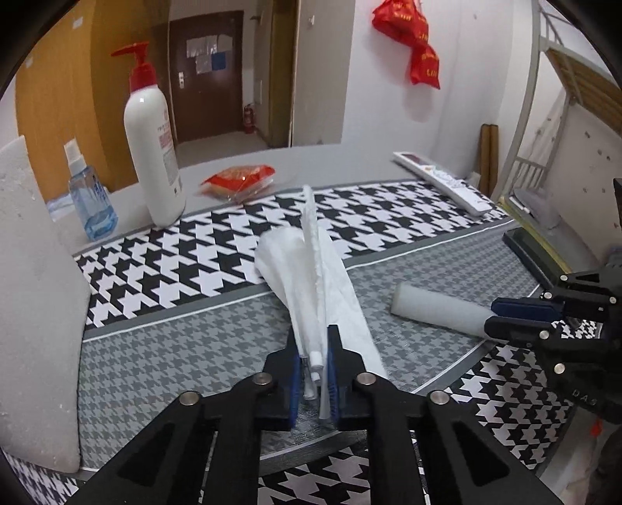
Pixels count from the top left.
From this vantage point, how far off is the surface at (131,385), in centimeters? 10.7
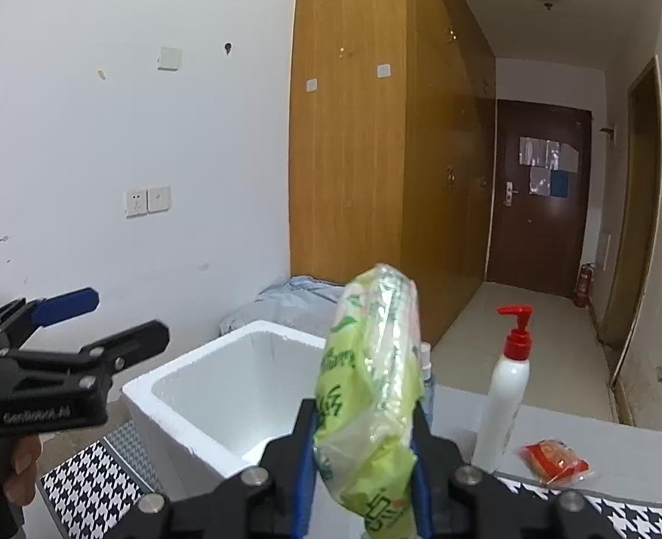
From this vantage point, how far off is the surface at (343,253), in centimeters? 158.9
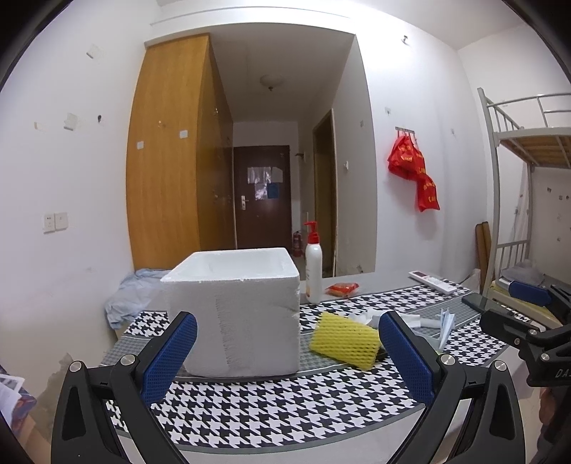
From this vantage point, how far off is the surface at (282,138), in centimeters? 372.7
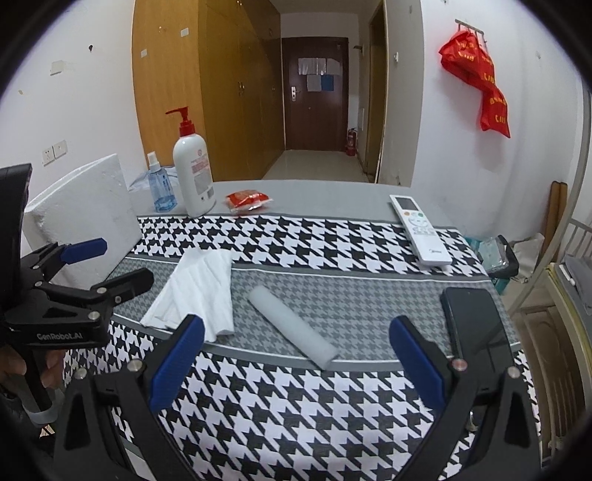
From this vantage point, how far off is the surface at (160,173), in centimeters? 37.1
